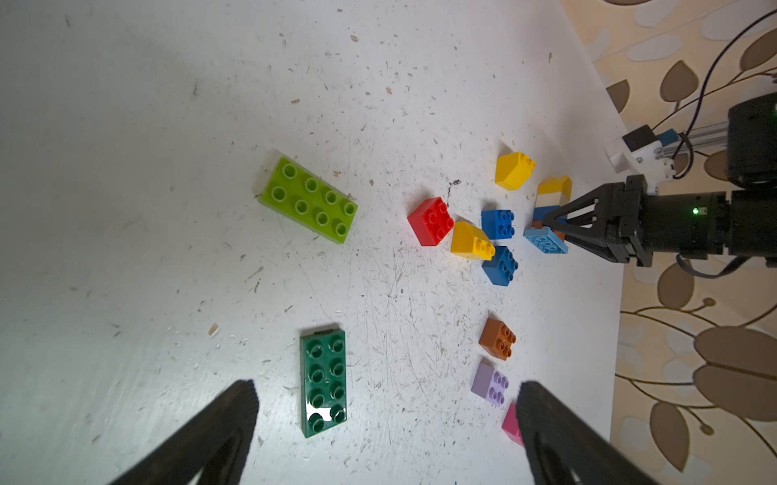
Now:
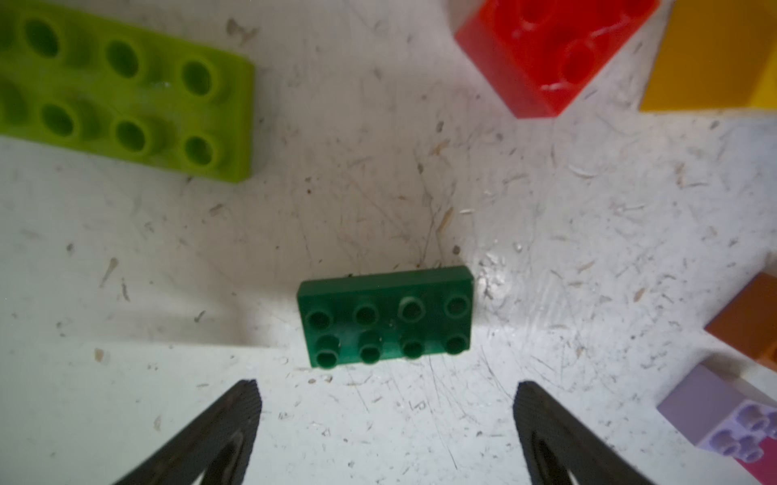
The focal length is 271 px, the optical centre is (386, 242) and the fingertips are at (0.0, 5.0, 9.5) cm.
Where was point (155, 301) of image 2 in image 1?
[270, 295]
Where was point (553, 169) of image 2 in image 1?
[430, 265]
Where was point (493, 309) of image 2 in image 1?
[413, 322]
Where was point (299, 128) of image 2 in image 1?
[360, 231]
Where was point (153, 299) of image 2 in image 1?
[269, 293]
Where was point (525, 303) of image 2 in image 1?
[423, 321]
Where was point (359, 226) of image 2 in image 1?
[371, 273]
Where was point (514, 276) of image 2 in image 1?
[420, 306]
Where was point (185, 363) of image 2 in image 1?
[264, 341]
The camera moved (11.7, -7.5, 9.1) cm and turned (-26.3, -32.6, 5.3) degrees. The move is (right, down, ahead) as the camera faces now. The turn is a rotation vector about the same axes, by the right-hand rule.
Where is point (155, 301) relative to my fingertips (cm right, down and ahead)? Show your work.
In image 1: (270, 295)
Lens distortion: small
Without the rotation = (270, 295) rotated by (26.3, 32.6, -5.3) degrees = (432, 168)
Disparity in x = 432 − 155 = 277 px
Pixels from centre = 432 − 386 = 46 px
Depth = (focal length × move right − pixels from centre × move ahead) ÷ disparity = (271 × 11.7 − 46 × 9.1) ÷ 277 = (3170.7 − 418.6) ÷ 277 = 2752.1 ÷ 277 = 9.9 cm
Right of the camera ≈ -8.5 cm
Down from the camera ≈ 2.0 cm
From the fingertips = (right, down, depth) − fingertips = (-8.5, 2.0, 9.9) − (0.0, 5.0, 9.5) = (-8.5, -3.0, 0.4) cm
Would the fingertips close on that exact spot? no
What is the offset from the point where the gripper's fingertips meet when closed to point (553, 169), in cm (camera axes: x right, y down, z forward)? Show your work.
In image 1: (430, 265)
Lens distortion: small
Without the rotation = (430, 265) rotated by (26.3, 32.6, -5.3) degrees = (642, 100)
Disparity in x = 642 − 553 = 89 px
Pixels from centre = 642 − 386 = 256 px
Depth = (focal length × move right − pixels from centre × move ahead) ÷ disparity = (271 × 11.7 − 256 × 9.1) ÷ 89 = (3170.7 − 2329.6) ÷ 89 = 841.1 ÷ 89 = 9.5 cm
Right of the camera = (x − centre x) × depth ÷ focal length = (553 − 386) × 9.5 ÷ 271 = 5.9 cm
Down from the camera = (y − centre y) × depth ÷ focal length = (169 − 242) × 9.5 ÷ 271 = -2.6 cm
From the fingertips = (right, down, depth) − fingertips = (5.9, -2.6, 9.5) − (0.0, 5.0, 9.5) = (5.9, -7.6, 0.0) cm
Would the fingertips close on that exact spot? no
